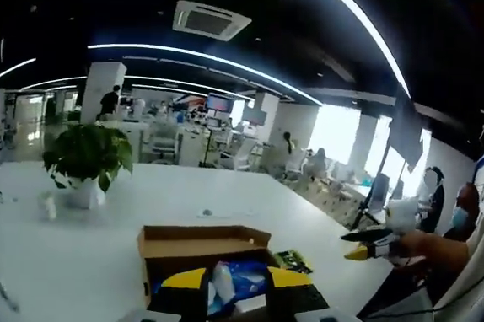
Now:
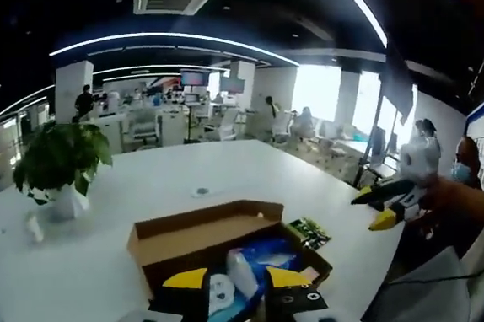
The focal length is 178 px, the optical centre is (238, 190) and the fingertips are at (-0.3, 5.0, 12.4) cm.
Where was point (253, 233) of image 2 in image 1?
[242, 252]
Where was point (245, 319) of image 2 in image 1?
[222, 317]
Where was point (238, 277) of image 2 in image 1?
[220, 285]
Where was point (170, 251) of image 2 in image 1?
[171, 253]
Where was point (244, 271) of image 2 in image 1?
[226, 281]
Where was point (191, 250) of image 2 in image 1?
[189, 255]
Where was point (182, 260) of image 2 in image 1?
[179, 261]
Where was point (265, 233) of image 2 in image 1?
[251, 255]
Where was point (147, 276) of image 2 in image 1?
[147, 267]
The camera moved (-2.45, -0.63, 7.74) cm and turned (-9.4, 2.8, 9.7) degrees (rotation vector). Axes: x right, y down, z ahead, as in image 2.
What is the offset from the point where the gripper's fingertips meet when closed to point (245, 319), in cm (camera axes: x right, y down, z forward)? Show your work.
Same point in image 1: (222, 317)
Lens distortion: too large to triangulate
Depth ~ 24.4 cm
Right of the camera ~ 1.2 cm
Down from the camera ~ 21.7 cm
Offset = (right, down, depth) - fingertips = (1.2, 21.7, 24.4) - (-0.3, 5.0, 12.4) = (1.5, 16.7, 12.0) cm
Would the fingertips close on that exact spot? no
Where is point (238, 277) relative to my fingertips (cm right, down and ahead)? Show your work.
Same point in image 1: (220, 285)
Lens distortion: too large to triangulate
Depth ~ 28.1 cm
Right of the camera ~ 0.0 cm
Down from the camera ~ 15.0 cm
Offset = (right, down, depth) - fingertips = (0.0, 15.0, 28.1) - (-0.3, 5.0, 12.4) = (0.3, 10.0, 15.7) cm
Would the fingertips close on that exact spot? no
